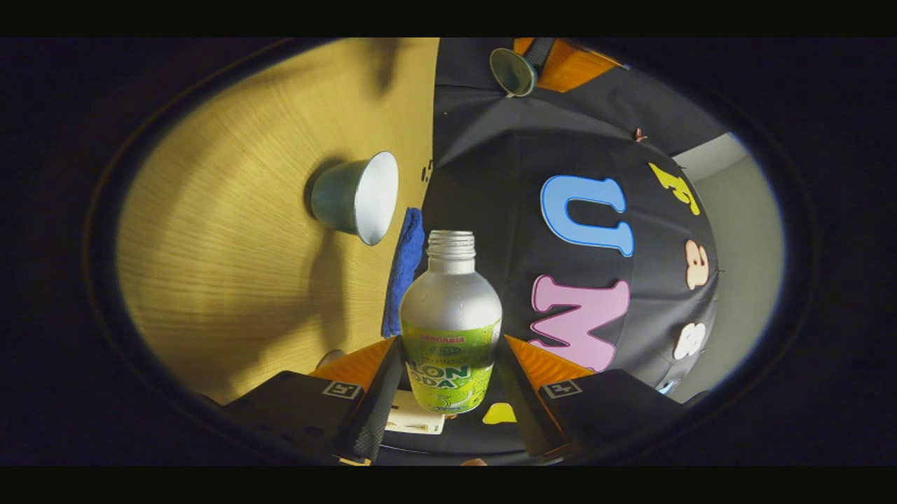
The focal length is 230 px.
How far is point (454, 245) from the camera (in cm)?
11.9
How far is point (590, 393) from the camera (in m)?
0.06
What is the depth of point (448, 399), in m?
0.13
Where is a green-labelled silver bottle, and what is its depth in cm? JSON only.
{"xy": [450, 329], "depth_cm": 11.3}
